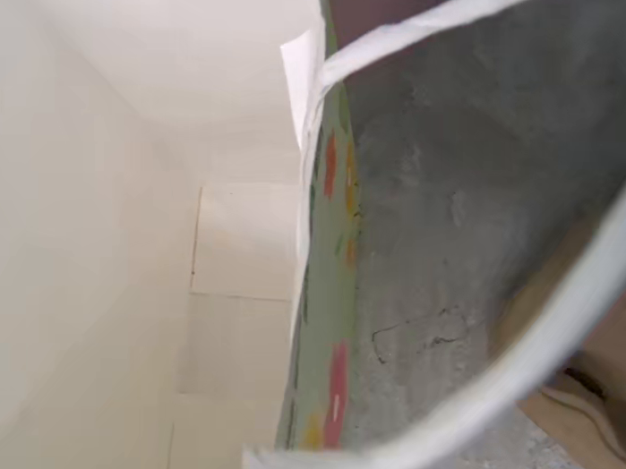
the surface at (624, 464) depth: 10.7in
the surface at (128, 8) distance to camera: 8.3in
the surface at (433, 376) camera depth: 14.5in
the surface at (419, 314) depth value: 14.9in
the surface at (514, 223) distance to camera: 15.0in
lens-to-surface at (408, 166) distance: 15.7in
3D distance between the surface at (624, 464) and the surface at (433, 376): 4.5in
